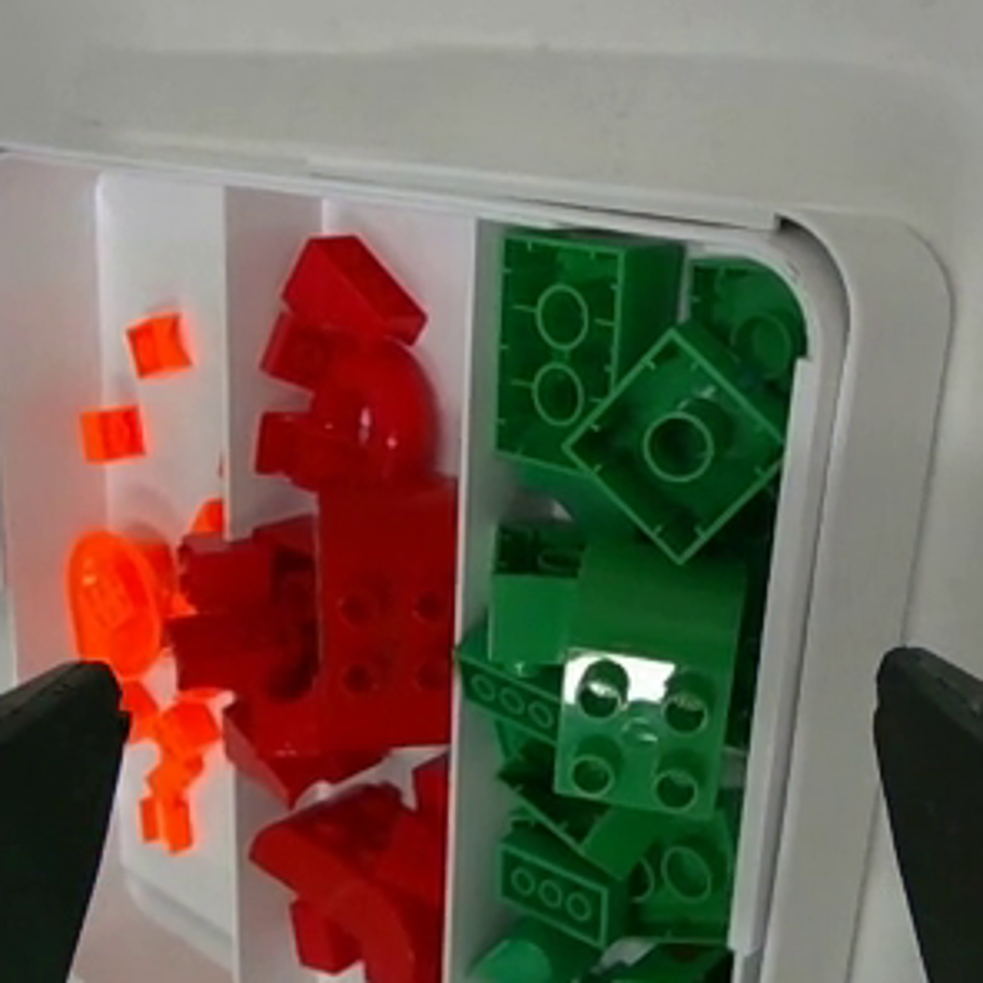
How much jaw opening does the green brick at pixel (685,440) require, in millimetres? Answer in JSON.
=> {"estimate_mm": 34}
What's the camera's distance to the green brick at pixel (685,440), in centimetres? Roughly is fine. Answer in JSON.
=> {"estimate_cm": 25}
